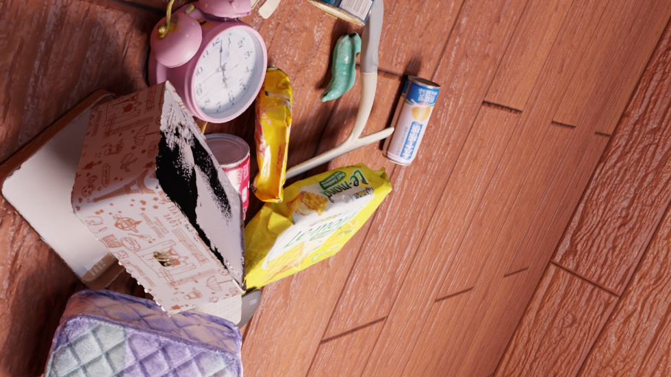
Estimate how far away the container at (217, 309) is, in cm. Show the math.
Opposite edges: (153, 256), (247, 304)
Real size ~ 12.1 cm
Size in pixels = sqrt((247 - 153)**2 + (304 - 256)**2) = 106 px
Focal length ~ 630 px
Depth = focal length * real size / size in pixels = 630 * 12.1 / 106 = 71.9 cm
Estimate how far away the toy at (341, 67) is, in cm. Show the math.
Opposite edges: (353, 32), (335, 99)
Real size ~ 9.0 cm
Size in pixels = sqrt((353 - 335)**2 + (99 - 32)**2) = 69 px
Depth = focal length * real size / size in pixels = 630 * 9.0 / 69 = 82.2 cm
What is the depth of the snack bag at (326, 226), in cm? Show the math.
Opposite edges: (245, 255), (391, 186)
Real size ~ 21.4 cm
Size in pixels = sqrt((391 - 245)**2 + (255 - 186)**2) = 161 px
Depth = focal length * real size / size in pixels = 630 * 21.4 / 161 = 83.7 cm
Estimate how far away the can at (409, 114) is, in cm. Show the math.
Opposite edges: (425, 79), (397, 163)
Real size ~ 14.0 cm
Size in pixels = sqrt((425 - 397)**2 + (163 - 79)**2) = 89 px
Depth = focal length * real size / size in pixels = 630 * 14.0 / 89 = 99.1 cm
